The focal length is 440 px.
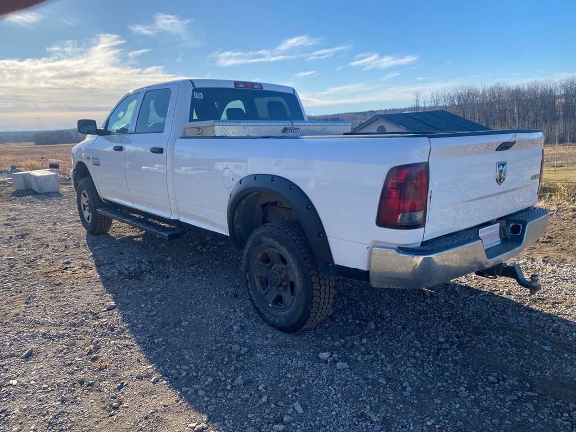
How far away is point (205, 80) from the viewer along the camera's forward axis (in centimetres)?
497

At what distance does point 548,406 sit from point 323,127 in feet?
11.4

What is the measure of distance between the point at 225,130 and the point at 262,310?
68.1 inches

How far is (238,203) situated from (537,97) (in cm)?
7001

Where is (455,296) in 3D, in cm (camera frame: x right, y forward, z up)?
(157, 408, -75)

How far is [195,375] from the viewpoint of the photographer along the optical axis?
9.91 feet

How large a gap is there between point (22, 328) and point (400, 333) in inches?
127

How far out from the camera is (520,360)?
3047mm

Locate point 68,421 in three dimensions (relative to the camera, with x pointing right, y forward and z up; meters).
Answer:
(-1.31, 2.61, -1.23)

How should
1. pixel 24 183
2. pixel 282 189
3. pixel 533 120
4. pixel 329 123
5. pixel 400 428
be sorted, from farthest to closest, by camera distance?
pixel 533 120 > pixel 24 183 > pixel 329 123 > pixel 282 189 > pixel 400 428

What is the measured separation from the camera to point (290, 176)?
3.21 meters

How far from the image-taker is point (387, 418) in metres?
2.54

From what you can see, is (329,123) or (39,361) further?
(329,123)

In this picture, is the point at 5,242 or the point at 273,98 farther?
the point at 5,242

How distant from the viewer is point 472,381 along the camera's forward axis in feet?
9.34

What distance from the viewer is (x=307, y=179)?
3.08 m

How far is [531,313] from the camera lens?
3715mm

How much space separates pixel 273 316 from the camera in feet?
11.6

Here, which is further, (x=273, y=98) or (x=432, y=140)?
(x=273, y=98)

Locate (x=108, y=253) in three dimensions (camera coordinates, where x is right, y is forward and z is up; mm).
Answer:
(-2410, 5855, -509)

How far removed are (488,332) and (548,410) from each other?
3.07 feet

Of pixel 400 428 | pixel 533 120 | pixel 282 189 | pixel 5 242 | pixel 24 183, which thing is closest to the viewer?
pixel 400 428

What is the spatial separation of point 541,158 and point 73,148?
6.39 meters
